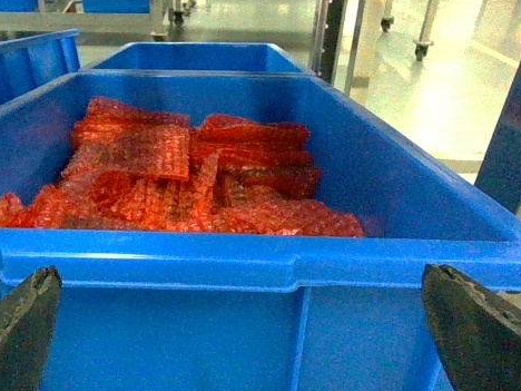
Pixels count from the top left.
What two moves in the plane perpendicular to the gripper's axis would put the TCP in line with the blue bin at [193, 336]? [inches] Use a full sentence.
The sideways and vertical offset from the gripper's axis to the blue bin at [193, 336] is 0.5 inches left and 4.0 inches down.
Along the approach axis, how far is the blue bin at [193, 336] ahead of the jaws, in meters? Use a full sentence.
The remaining forward travel before the fingers are even with the blue bin at [193, 336] is 0.074 meters.
